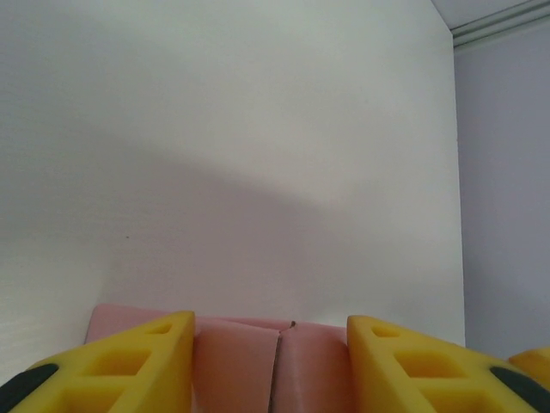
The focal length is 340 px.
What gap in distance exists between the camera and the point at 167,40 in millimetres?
169

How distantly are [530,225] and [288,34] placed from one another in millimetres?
581

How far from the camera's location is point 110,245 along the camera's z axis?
0.144 meters

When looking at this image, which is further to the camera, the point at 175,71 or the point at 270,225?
the point at 270,225

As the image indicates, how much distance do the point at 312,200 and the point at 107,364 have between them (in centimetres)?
20.3

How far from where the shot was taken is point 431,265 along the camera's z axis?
1.544ft

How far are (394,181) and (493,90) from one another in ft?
1.415

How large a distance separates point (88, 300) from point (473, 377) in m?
0.134

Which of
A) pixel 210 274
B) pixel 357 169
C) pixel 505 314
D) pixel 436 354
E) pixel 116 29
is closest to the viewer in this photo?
pixel 436 354

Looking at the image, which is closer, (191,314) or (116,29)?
(191,314)

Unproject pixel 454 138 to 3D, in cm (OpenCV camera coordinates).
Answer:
(32.3, -12.1, 59.3)

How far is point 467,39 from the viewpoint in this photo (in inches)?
26.13

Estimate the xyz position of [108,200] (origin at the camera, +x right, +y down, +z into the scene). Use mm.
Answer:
(-70, -2, 144)

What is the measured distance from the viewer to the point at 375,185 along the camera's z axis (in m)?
0.342

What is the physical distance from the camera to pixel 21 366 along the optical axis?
0.118m

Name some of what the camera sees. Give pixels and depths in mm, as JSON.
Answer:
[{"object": "box", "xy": [277, 367], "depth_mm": 76}]

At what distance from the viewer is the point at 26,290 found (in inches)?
4.74

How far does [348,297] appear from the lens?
0.953 ft
